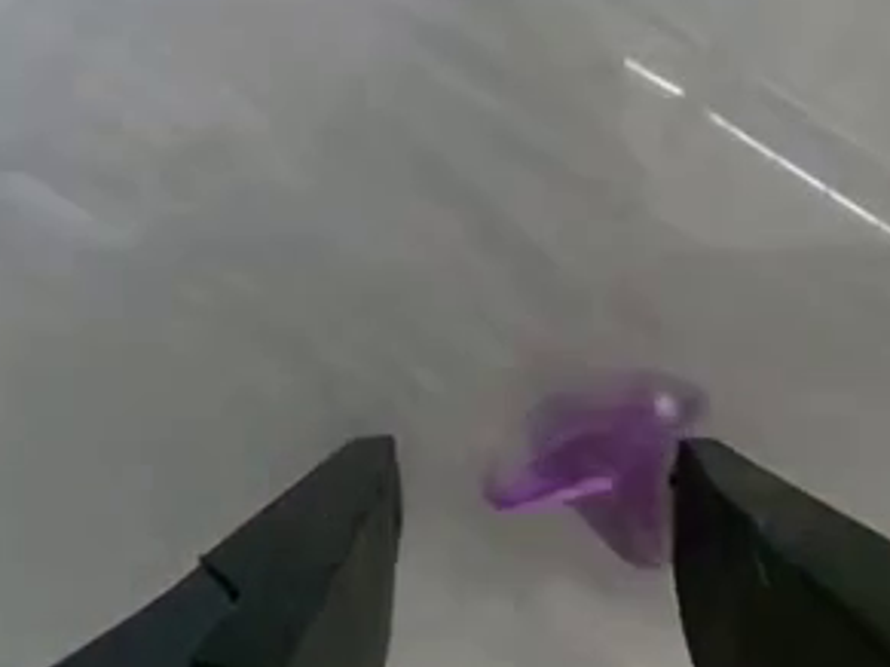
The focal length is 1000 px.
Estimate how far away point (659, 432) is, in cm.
10.7
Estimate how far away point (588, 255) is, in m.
0.10
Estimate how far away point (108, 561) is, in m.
0.11
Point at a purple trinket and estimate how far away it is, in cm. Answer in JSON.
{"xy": [591, 460], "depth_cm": 10.7}
